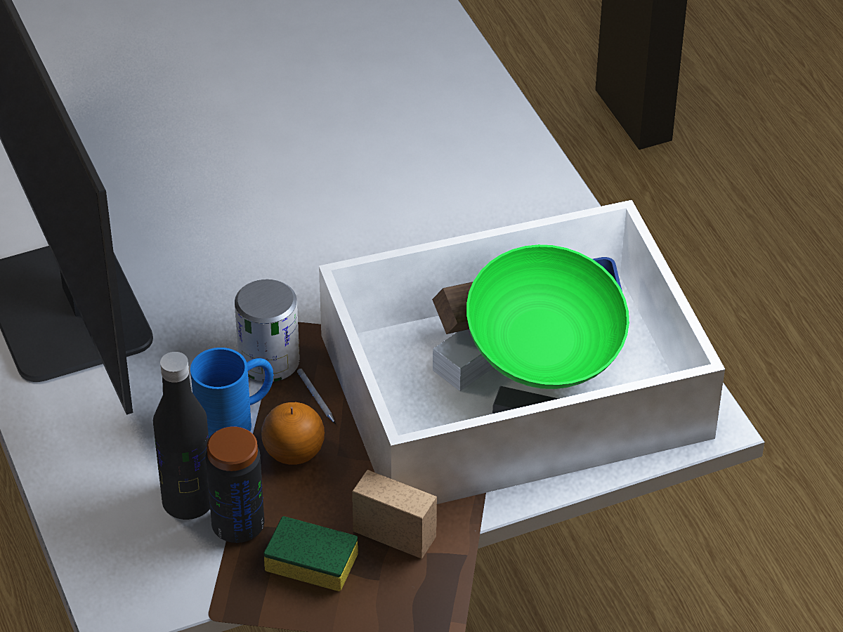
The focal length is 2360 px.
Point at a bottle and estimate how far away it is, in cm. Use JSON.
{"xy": [181, 442], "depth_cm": 260.4}
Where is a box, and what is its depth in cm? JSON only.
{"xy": [394, 513], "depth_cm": 262.6}
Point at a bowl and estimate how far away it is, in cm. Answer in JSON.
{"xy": [547, 316], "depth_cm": 280.7}
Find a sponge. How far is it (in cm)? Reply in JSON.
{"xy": [310, 553], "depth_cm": 262.3}
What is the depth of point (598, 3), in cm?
454.9
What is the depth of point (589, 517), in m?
3.643
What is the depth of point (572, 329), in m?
2.800
